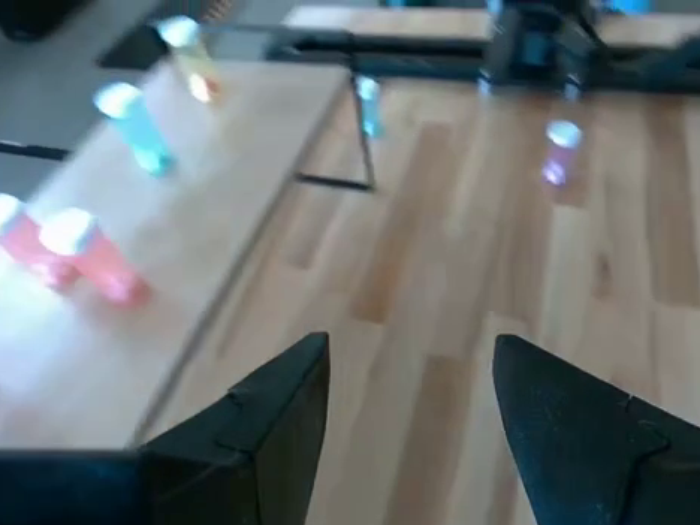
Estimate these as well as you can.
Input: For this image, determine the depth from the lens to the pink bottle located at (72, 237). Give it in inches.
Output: About 10.0 in
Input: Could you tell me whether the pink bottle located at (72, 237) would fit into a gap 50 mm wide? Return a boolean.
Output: True
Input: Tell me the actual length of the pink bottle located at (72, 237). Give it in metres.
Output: About 0.069 m
